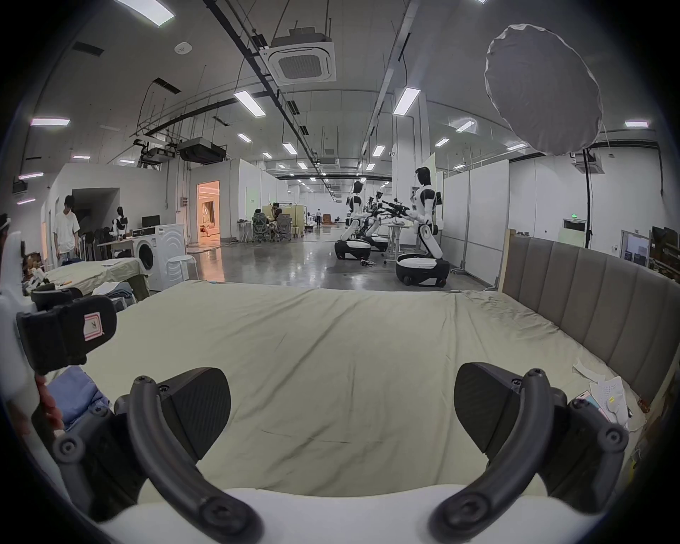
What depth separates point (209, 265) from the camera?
368.1 cm

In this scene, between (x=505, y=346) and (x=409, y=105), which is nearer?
(x=505, y=346)

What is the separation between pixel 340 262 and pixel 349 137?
6586 mm

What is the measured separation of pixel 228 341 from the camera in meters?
0.520

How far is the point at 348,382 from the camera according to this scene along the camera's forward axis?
405mm

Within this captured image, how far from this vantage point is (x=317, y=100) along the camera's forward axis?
5.406 meters

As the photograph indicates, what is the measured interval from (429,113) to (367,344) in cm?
818.0

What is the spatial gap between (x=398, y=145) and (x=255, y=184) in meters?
5.742

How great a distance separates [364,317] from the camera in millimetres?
727

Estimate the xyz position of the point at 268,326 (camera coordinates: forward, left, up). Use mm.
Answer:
(631, 236, -180)

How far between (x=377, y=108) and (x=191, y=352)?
676.7 centimetres

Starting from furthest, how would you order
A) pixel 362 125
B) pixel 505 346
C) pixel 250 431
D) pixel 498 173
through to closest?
pixel 362 125
pixel 498 173
pixel 505 346
pixel 250 431

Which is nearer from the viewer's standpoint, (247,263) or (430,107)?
(247,263)

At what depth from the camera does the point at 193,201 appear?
6.329 m

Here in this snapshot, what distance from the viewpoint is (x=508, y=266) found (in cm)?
90.4

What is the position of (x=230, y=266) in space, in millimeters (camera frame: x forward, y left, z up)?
(3562, 2125, 105)

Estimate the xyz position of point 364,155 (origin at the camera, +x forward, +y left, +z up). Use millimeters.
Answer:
(7685, -1068, 4990)

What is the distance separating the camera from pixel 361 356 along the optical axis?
0.500 metres

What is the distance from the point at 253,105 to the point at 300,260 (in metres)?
3.742

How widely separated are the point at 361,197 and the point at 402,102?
7.954 ft

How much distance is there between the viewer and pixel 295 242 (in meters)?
6.744

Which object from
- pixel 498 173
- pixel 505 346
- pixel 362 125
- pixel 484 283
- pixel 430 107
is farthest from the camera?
pixel 362 125

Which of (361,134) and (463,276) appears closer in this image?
(463,276)
